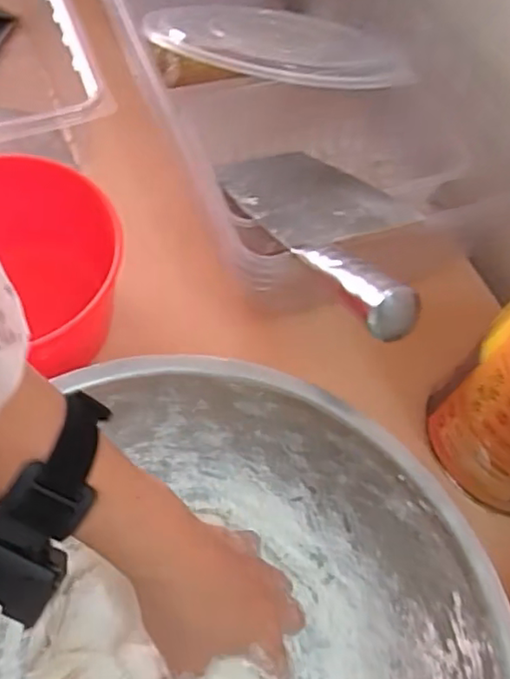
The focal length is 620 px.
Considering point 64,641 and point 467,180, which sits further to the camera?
point 467,180

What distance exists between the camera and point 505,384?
15.61 inches

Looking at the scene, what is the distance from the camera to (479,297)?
0.569 metres

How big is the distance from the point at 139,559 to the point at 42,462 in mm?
67

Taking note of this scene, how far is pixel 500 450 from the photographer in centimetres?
42.6

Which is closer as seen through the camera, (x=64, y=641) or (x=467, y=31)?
(x=64, y=641)

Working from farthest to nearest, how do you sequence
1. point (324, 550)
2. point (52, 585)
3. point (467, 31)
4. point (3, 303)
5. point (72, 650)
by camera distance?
point (467, 31)
point (324, 550)
point (72, 650)
point (52, 585)
point (3, 303)

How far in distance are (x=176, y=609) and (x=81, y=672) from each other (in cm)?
10.2

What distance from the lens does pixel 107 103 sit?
49.9 centimetres

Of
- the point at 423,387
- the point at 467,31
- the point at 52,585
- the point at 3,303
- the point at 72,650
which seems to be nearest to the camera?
the point at 3,303

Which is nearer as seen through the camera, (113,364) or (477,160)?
(113,364)

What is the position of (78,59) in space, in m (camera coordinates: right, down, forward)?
(-0.153, -0.241, 0.533)

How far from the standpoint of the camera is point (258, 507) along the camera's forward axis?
44.5 cm

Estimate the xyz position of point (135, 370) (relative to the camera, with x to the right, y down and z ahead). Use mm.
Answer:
(-76, 20, 386)

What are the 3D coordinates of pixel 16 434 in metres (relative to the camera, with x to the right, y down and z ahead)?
(-0.098, 0.039, 0.244)

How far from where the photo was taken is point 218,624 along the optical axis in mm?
297

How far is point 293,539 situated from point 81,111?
36.7 cm

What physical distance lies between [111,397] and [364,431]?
158 mm

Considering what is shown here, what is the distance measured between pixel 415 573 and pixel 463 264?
0.961ft

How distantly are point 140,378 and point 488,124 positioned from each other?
14.59 inches

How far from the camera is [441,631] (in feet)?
1.200

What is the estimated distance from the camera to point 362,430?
0.380m

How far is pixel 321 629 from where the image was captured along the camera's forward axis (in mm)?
419
